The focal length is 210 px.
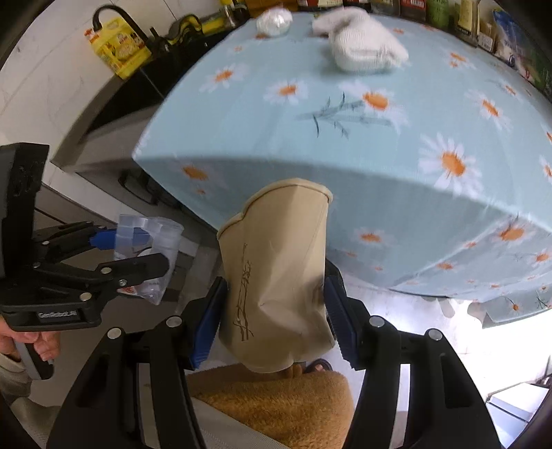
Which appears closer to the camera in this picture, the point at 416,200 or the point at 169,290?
the point at 416,200

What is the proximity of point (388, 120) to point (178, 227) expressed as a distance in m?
0.177

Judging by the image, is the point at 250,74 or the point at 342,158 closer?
the point at 342,158

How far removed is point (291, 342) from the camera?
0.078 m

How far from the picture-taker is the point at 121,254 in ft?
0.438

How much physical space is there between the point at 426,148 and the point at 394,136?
25mm

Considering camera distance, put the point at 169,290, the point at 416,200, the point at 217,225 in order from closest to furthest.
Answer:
the point at 416,200 → the point at 217,225 → the point at 169,290

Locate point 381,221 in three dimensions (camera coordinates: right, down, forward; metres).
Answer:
(0.096, -0.007, 0.171)

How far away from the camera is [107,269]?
0.329 feet

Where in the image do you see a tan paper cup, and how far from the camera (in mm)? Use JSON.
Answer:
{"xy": [279, 276], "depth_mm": 79}

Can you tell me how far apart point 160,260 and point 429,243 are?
24.0cm

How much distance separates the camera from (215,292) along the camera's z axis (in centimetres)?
9.7

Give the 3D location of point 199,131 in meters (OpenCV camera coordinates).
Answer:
(-0.065, -0.086, 0.166)

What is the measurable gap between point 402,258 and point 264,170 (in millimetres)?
214

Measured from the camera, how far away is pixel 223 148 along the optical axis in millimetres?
150

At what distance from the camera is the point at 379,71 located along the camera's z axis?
0.465 ft

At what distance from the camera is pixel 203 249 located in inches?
43.57

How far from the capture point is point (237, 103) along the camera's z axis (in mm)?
166

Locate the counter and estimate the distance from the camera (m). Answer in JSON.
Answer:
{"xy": [345, 145], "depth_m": 0.123}
